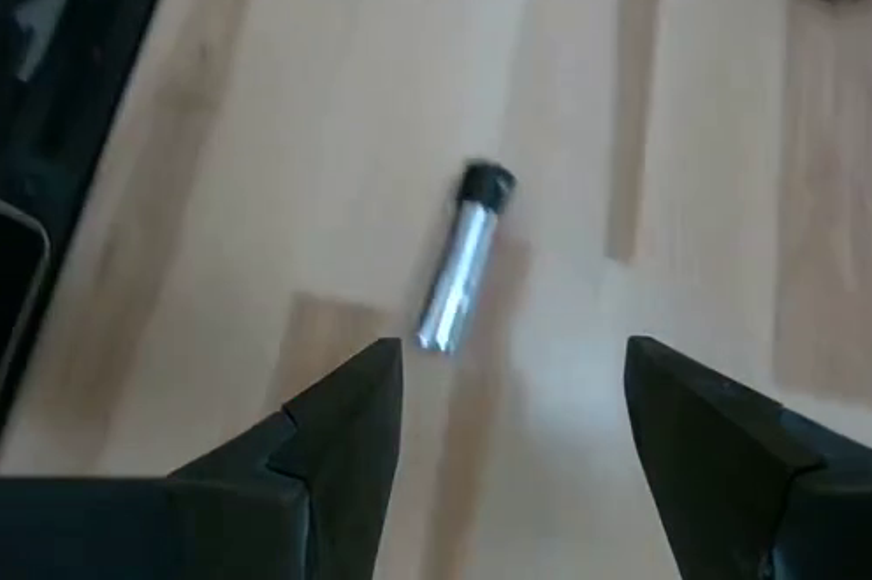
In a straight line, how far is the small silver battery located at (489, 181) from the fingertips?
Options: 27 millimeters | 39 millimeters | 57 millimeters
57 millimeters
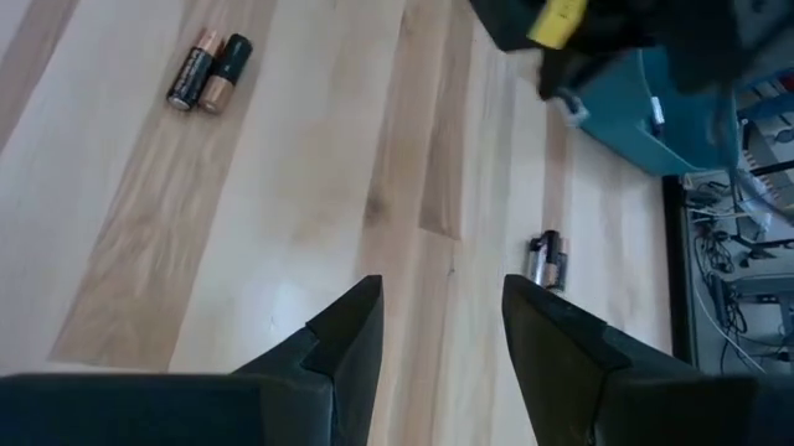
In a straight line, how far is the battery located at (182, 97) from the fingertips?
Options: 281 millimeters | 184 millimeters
184 millimeters
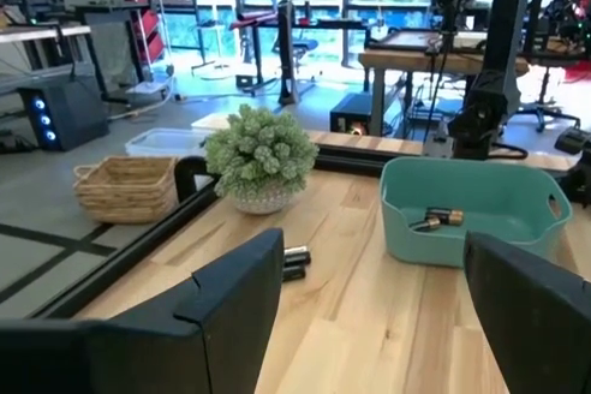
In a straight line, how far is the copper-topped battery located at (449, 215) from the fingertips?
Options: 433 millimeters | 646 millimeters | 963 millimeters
433 millimeters
